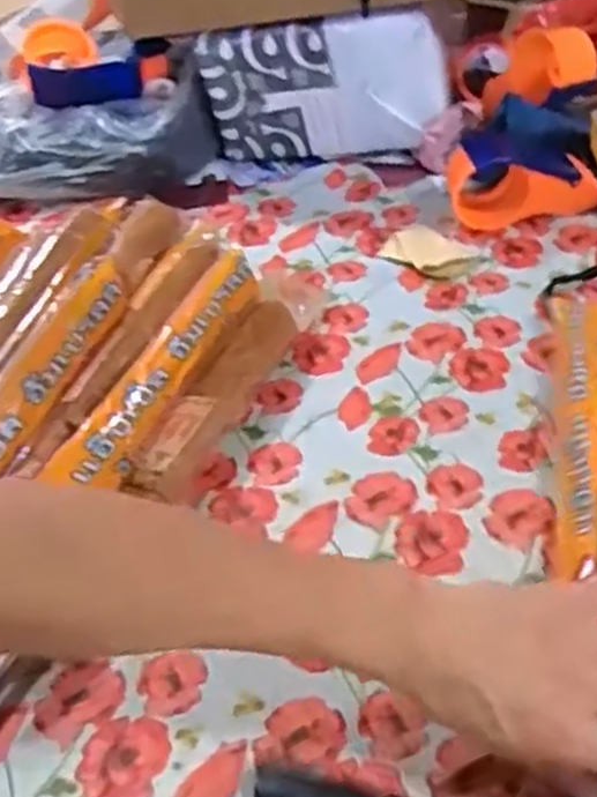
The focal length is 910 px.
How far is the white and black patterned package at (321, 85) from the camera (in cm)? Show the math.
Opposite edges: (207, 100), (448, 73)
Physical size ≈ 25.5 cm
Size in the image = √((448 − 207)² + (100 − 73)²) = 243 px
Distance from the camera = focal length × physical size ÷ size in the image = 910 × 25.5 ÷ 243 = 95.5 cm
